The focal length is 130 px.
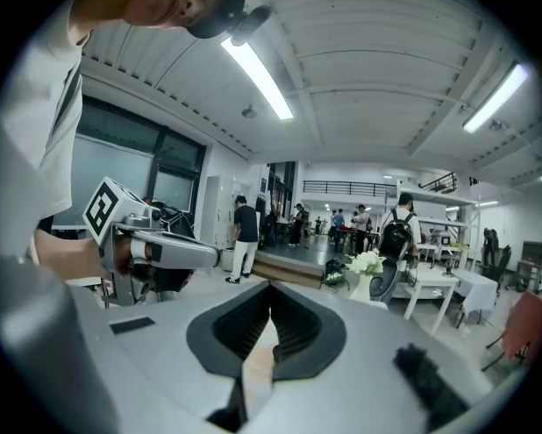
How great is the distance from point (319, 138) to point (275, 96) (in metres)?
1.327

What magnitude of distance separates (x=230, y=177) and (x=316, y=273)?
2.463 m

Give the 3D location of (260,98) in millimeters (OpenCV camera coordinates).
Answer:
(-152, -1716, 1526)

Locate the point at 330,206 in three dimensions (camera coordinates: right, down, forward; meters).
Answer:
(2.330, -0.412, 4.918)

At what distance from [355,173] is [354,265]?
5.327m

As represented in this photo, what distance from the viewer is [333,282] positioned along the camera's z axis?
2148mm

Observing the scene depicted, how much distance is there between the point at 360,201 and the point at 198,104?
5.496 meters

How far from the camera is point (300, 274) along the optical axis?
238.2cm

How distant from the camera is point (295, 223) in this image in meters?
4.041

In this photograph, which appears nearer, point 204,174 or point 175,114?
point 175,114

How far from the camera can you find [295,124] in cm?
205.1

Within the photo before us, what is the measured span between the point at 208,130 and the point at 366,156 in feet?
10.256

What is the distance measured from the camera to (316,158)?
263.2 cm

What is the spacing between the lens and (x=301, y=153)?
2773 millimetres

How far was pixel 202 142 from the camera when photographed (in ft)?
7.692

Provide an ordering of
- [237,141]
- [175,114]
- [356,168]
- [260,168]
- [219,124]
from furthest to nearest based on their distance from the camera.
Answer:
1. [356,168]
2. [260,168]
3. [237,141]
4. [219,124]
5. [175,114]

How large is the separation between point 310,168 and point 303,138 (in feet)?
9.027

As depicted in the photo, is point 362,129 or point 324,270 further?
point 324,270

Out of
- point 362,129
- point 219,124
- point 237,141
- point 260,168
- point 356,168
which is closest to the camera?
point 362,129

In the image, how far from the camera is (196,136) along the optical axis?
2107mm

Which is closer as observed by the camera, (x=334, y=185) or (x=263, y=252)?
(x=263, y=252)

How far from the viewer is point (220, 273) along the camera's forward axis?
2.256 m

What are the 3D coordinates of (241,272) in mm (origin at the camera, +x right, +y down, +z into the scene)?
(-554, 1041, 2354)
